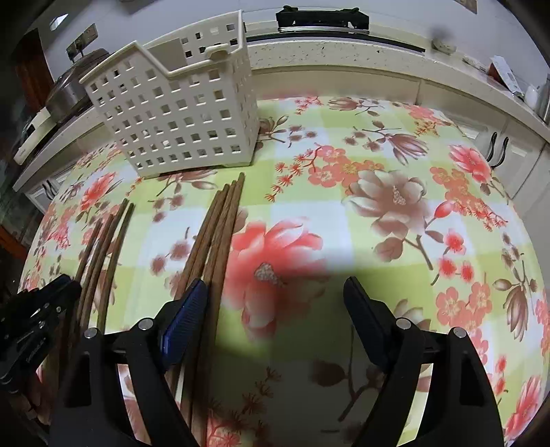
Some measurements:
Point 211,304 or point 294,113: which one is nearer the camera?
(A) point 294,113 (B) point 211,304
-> B
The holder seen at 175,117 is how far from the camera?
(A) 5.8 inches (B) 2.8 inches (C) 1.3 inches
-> A
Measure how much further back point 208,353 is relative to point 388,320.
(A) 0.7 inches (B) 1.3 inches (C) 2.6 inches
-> B
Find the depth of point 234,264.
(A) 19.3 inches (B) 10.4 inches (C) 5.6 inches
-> C
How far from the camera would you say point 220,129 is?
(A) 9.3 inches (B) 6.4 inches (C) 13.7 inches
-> B
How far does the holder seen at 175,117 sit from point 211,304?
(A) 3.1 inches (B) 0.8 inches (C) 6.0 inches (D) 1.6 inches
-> C
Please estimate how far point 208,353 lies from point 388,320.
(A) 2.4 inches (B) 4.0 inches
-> B
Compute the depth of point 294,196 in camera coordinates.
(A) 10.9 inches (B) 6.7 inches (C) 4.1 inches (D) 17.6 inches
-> B
